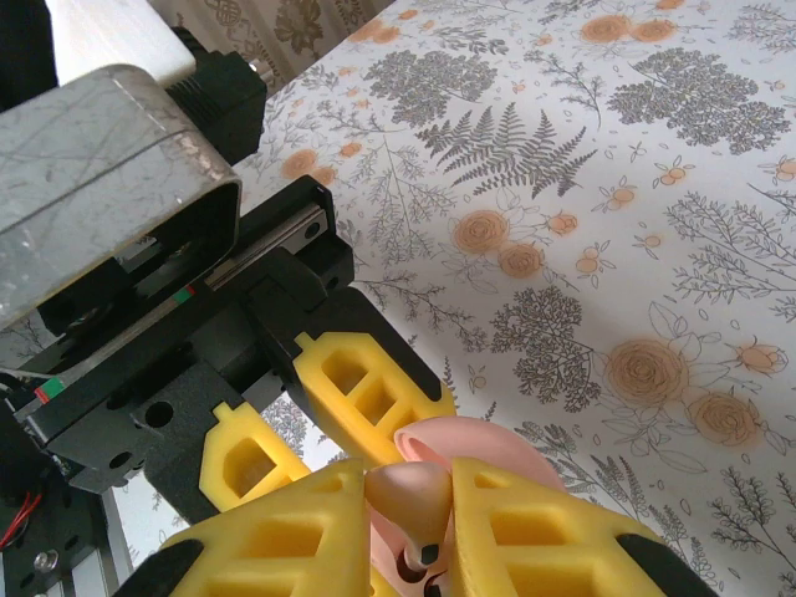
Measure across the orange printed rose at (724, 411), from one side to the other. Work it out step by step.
Physical size ≈ 2.6 cm
Opposite edges: (717, 443), (729, 394)
Apparent size = √((729 − 717)² + (443 − 394)²) = 50 px
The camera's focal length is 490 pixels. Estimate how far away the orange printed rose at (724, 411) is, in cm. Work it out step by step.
Distance = focal length × physical size / apparent size = 490 × 2.6 / 50 = 25.5 cm
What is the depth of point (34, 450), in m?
0.34
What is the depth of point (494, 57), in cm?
46.1
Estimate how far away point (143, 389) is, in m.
0.12
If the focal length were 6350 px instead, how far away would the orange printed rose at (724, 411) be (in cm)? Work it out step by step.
Distance = focal length × physical size / apparent size = 6350 × 2.6 / 50 = 330.2 cm
